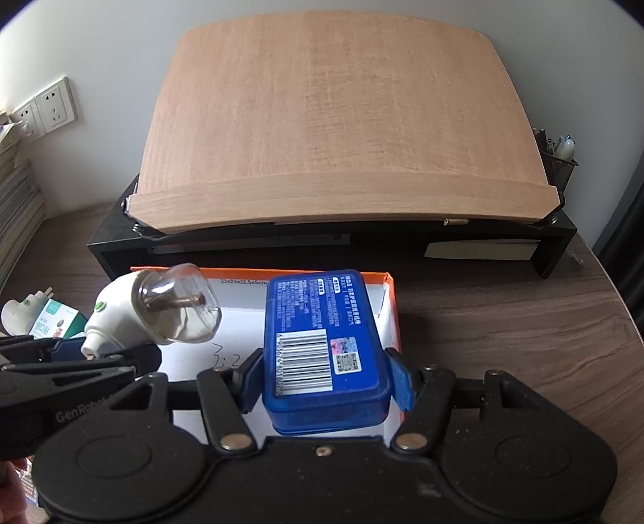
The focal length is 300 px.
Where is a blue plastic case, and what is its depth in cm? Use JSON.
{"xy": [327, 379], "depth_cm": 11.4}
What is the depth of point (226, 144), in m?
0.222
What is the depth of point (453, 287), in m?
0.274
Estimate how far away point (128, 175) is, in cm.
38.4
